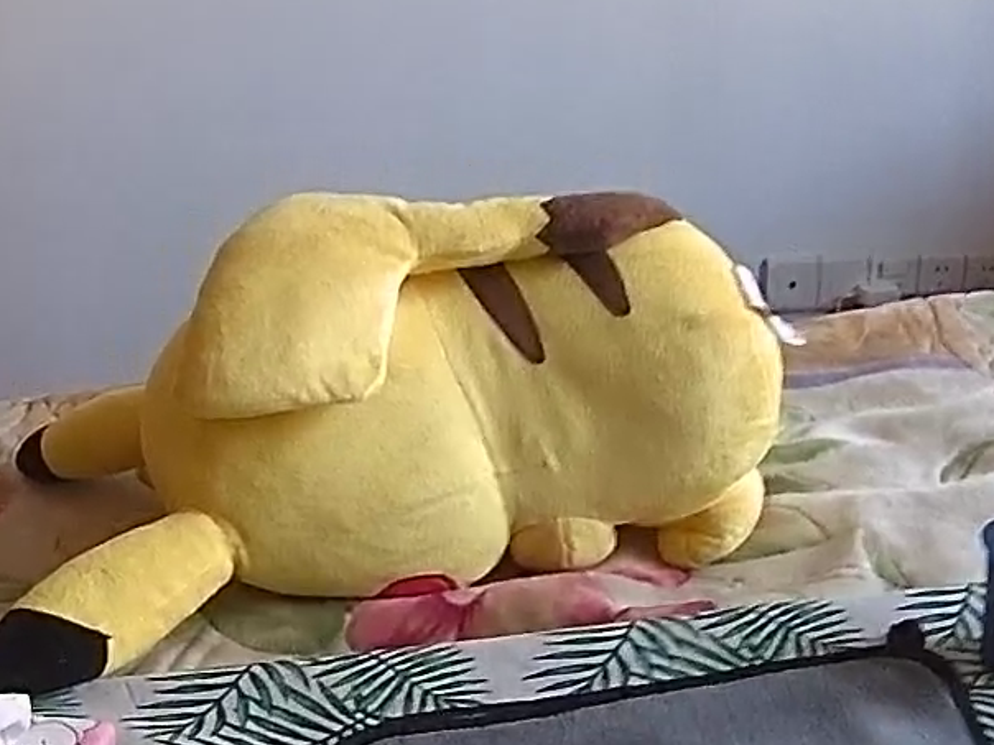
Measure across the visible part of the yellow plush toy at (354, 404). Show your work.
Actual size ≈ 22.9 cm
Edge pixels: (314, 192), (390, 588)
Apparent size = √((390 - 314)² + (588 - 192)²) = 403 px
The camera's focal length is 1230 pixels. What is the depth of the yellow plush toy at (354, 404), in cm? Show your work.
Distance = focal length × actual size / apparent size = 1230 × 22.9 / 403 = 69.9 cm
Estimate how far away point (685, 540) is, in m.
0.74
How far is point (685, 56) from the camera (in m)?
1.60
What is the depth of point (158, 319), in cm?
167.2
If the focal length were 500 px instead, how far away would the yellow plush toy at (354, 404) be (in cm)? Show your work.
Distance = focal length × actual size / apparent size = 500 × 22.9 / 403 = 28.4 cm
